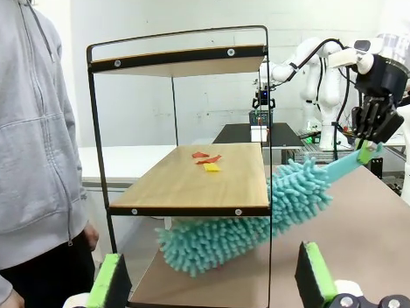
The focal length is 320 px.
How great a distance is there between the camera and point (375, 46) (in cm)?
47.9

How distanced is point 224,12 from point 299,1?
91.7 centimetres

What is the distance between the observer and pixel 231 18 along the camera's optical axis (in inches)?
139.15

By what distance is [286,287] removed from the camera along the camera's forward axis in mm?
440

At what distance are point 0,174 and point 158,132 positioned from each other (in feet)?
11.037

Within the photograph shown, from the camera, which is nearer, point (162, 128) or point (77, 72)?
point (77, 72)

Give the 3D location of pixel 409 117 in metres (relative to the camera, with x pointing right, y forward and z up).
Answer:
(0.670, 0.886, 0.121)

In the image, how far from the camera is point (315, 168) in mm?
486

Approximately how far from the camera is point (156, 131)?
3759 millimetres

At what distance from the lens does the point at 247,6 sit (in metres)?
3.493

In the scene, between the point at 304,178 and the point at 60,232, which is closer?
the point at 304,178

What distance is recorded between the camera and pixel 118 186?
1.198m

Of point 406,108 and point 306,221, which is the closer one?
point 306,221

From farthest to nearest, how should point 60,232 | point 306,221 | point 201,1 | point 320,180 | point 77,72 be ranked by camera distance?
1. point 201,1
2. point 77,72
3. point 306,221
4. point 60,232
5. point 320,180

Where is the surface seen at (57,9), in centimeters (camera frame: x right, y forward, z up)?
(-95.0, 177.1, 94.9)

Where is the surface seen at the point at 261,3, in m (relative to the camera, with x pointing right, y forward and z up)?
(0.696, 3.468, 1.797)

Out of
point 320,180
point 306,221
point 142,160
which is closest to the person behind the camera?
point 320,180

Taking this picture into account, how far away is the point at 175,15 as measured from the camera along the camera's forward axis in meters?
3.587

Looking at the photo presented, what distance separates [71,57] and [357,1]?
3.375 metres

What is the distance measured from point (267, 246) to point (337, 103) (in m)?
1.536

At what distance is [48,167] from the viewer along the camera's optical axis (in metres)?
0.547

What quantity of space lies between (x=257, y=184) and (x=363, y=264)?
253 millimetres

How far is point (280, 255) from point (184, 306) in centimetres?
21.2
